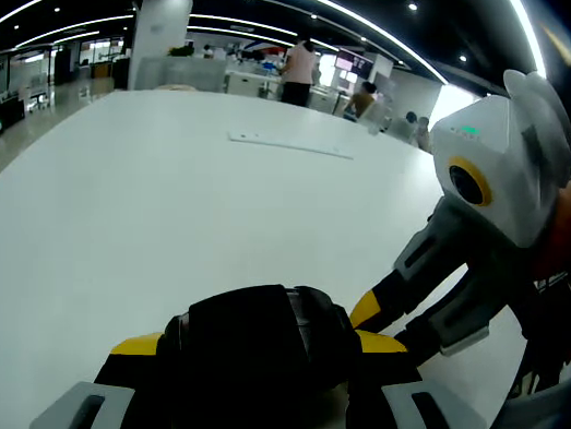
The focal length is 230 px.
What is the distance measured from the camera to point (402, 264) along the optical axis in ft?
0.474

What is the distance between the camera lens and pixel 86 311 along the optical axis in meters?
0.108

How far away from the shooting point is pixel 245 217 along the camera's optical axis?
244 mm

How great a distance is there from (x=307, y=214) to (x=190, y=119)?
386 mm

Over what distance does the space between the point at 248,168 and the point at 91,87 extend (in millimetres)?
5874

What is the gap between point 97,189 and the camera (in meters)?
0.209

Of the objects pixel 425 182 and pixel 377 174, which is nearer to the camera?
pixel 377 174

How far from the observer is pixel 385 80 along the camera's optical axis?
12.143ft

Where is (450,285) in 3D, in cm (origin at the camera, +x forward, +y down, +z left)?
(25.0, 9.3, -22.8)

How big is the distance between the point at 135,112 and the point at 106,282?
0.512 m

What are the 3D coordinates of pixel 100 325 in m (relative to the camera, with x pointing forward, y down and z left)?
(0.107, 0.074, 0.123)

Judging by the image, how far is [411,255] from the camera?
0.141 meters

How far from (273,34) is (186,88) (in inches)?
233.67

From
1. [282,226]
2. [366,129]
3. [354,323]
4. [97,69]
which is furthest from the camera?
[97,69]

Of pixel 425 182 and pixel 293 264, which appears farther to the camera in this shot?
pixel 425 182

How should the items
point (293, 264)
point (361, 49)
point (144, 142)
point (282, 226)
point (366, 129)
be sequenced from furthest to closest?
point (361, 49), point (366, 129), point (144, 142), point (282, 226), point (293, 264)

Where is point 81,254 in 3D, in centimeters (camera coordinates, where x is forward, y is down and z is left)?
(14.0, 3.3, 17.4)

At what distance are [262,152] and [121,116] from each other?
0.375m

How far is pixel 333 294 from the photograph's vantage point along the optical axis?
0.194 metres

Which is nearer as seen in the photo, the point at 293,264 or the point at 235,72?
the point at 293,264

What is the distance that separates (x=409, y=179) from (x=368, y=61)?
3.655m

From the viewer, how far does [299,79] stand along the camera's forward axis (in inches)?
103.20

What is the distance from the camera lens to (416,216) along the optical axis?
1.271 ft
